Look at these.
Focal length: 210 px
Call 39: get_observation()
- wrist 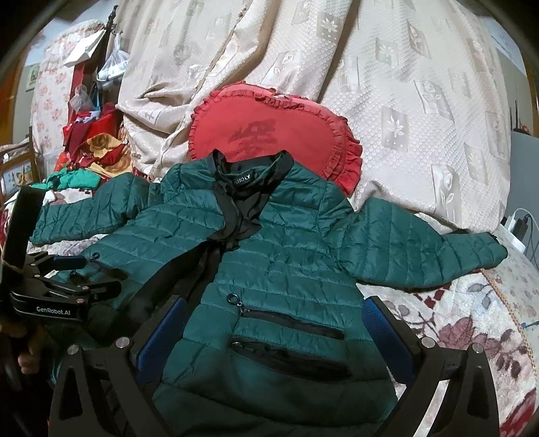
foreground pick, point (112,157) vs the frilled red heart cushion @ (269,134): The frilled red heart cushion @ (269,134).
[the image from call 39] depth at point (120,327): 150 millimeters.
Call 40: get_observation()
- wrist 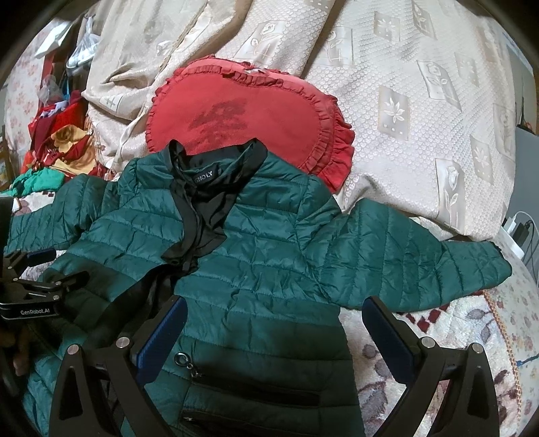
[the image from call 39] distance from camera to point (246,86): 422 millimeters.
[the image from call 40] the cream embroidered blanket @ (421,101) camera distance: 324 millimeters.
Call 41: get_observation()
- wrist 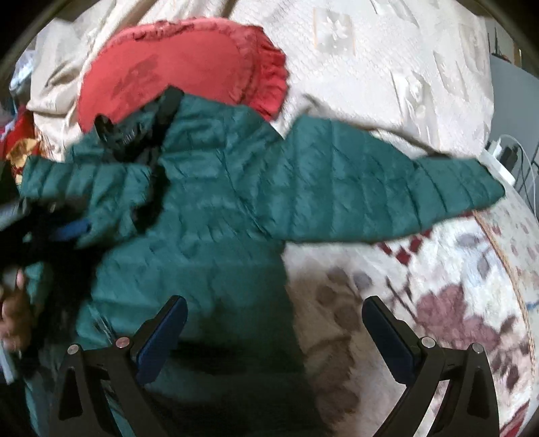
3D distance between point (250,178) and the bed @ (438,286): 280 millimeters.
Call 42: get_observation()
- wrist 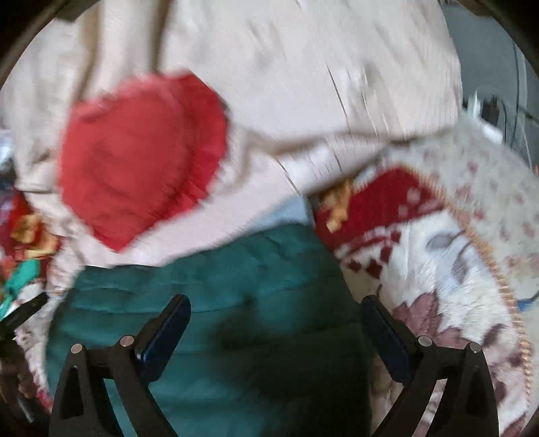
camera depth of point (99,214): 312 millimeters.
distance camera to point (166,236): 338 millimeters.
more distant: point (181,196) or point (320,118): Point (181,196).
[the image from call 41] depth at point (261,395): 108 millimeters.
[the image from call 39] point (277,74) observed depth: 480 millimeters.
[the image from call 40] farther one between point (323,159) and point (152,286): Point (323,159).
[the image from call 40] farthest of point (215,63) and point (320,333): Point (215,63).
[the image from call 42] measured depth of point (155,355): 66 millimeters.
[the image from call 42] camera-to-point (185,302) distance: 100 millimeters.
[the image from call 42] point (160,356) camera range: 69 millimeters.
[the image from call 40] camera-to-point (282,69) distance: 344 millimeters.
